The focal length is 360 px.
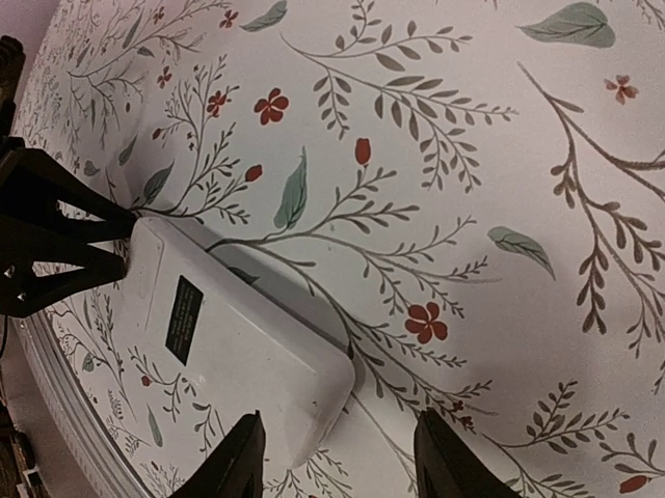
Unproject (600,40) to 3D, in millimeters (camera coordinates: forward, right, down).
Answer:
(80, 88, -68)

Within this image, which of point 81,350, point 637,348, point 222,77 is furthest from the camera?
point 81,350

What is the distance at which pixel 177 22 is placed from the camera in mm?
176

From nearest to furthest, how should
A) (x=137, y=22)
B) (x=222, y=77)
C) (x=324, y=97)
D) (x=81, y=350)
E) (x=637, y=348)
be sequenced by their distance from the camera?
(x=637, y=348) < (x=324, y=97) < (x=222, y=77) < (x=137, y=22) < (x=81, y=350)

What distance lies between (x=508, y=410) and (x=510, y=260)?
0.049 meters

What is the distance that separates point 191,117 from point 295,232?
0.089 metres

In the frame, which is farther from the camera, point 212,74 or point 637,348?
point 212,74

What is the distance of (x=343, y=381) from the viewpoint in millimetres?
109

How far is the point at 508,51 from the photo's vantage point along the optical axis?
0.096 m

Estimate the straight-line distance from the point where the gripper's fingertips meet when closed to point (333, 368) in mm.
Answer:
21

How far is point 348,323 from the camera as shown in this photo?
125mm

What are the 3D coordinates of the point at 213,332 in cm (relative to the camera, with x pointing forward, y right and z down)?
(13.0, -4.7, 3.3)

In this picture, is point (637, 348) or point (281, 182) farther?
point (281, 182)

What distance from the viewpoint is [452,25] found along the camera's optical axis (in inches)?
4.10

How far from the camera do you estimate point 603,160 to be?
3.32 inches

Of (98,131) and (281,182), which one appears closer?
(281,182)

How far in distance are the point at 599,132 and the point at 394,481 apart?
0.143 metres

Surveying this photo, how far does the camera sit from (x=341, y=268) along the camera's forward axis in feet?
0.412

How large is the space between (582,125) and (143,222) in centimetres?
18.4

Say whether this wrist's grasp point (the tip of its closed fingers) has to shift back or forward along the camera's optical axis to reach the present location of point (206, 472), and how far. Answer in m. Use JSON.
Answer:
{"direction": "back", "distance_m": 0.032}

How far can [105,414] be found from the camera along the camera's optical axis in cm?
22.4

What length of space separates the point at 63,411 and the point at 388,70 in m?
0.425

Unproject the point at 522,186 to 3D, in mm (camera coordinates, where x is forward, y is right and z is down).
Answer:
(97, 57, -19)

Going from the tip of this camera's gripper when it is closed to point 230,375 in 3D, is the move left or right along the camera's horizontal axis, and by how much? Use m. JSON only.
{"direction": "left", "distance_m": 0.041}

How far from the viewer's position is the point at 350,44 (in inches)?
4.82

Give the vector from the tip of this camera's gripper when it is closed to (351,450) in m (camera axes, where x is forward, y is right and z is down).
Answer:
(0.031, 0.006, 0.028)

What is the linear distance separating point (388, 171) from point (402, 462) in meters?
0.106
